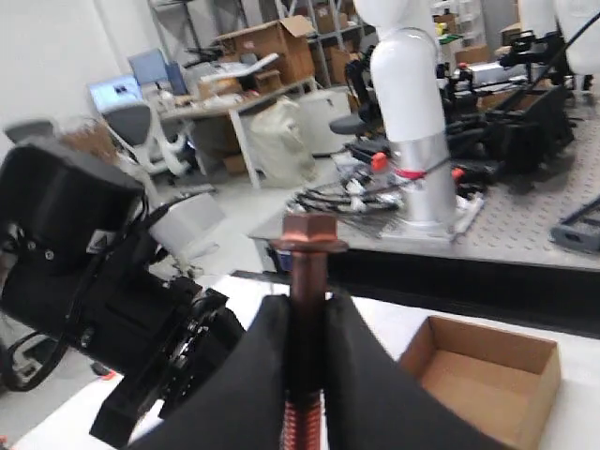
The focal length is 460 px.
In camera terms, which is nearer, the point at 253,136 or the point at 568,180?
the point at 568,180

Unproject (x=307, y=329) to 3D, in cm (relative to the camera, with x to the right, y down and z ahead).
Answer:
(0.1, 2.9, 10.6)

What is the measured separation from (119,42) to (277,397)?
14.991ft

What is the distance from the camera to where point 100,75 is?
393.5 centimetres

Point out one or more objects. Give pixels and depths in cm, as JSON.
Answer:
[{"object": "bolt", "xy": [307, 240], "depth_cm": 10.4}]

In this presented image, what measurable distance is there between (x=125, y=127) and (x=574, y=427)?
11.422 feet

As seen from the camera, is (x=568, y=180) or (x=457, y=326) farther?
(x=568, y=180)

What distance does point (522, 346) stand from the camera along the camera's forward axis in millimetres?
523

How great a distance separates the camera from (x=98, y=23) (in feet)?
12.89

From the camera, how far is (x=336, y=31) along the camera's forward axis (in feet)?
14.87

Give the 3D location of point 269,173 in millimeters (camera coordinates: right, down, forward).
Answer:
(-298, -254, 3816)

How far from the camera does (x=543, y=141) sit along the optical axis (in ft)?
3.13

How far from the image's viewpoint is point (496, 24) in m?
3.88

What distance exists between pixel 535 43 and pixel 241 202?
275.4cm

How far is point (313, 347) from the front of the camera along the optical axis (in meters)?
0.11

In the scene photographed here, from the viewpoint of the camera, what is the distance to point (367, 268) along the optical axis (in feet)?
2.67

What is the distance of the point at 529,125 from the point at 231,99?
325.6 centimetres

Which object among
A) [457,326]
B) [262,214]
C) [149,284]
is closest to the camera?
[149,284]
